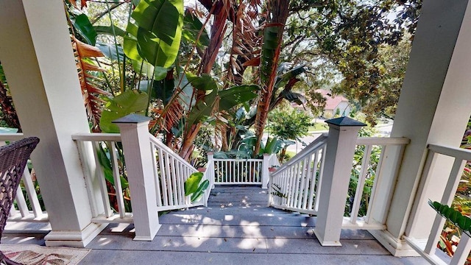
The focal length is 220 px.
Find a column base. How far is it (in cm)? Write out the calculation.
Position in the image: (74, 236)
Edge pixels: (45, 242), (107, 224)
Size in the image = √((107 - 45)² + (242 - 224)²) = 65 px
Physical size ≈ 45.5 cm
Depth = focal length × physical size / size in the image = 220 × 45.5 / 65 = 154.0 cm
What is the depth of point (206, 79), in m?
1.984
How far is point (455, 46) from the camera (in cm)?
115.3
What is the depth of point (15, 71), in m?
1.258
